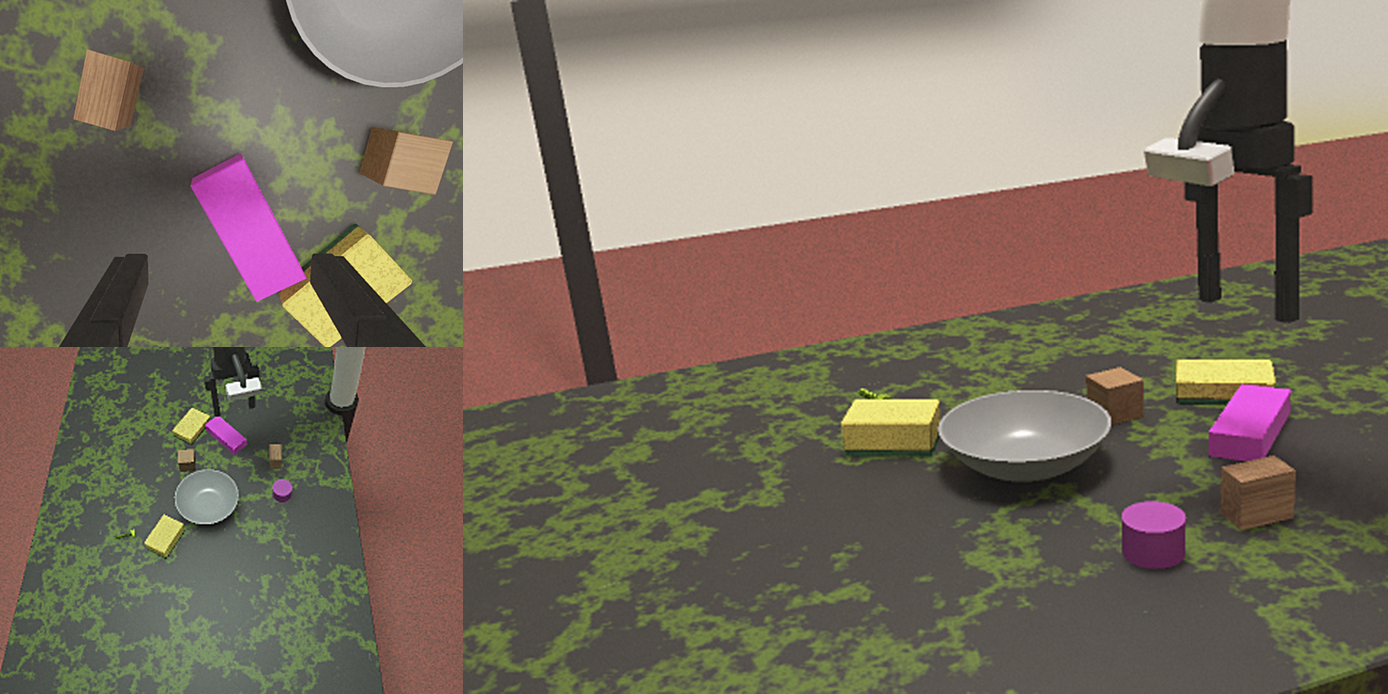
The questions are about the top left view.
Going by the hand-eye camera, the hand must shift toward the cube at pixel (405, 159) up.
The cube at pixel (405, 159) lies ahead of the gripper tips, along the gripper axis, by 3.6 in.
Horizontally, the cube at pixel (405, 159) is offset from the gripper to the right.
